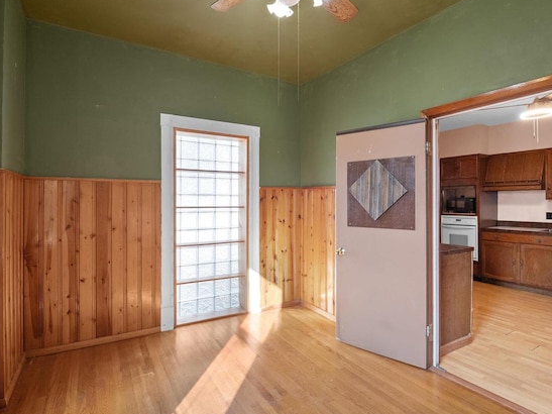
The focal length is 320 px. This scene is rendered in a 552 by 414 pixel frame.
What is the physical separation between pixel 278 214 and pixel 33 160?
258cm

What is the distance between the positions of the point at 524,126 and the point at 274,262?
4.89 metres

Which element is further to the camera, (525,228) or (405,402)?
(525,228)

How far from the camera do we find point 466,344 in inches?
121

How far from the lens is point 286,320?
3726 millimetres

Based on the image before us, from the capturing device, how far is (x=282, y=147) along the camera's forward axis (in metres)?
4.17

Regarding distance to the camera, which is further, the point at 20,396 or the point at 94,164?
the point at 94,164

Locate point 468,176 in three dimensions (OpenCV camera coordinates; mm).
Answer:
(3537, -564, 5792)

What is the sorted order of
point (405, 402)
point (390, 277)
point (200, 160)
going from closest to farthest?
point (405, 402) < point (390, 277) < point (200, 160)

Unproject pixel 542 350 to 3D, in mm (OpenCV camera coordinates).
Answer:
(2475, 1336, 2924)

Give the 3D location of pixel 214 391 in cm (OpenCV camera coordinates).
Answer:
(-45, 135, 231)

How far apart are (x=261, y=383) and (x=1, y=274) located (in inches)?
78.4

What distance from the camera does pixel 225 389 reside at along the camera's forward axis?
2.34m

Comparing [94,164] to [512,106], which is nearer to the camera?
[94,164]

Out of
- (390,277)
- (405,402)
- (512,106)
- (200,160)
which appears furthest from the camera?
(512,106)

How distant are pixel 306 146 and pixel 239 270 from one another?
5.99 ft

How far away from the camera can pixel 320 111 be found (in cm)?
398

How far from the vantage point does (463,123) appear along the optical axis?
221 inches

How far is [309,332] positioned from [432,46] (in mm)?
2965

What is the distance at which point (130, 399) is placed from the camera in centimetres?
222

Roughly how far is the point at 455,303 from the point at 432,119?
174 centimetres

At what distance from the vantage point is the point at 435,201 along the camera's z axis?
2673 millimetres

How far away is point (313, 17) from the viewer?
9.00 ft
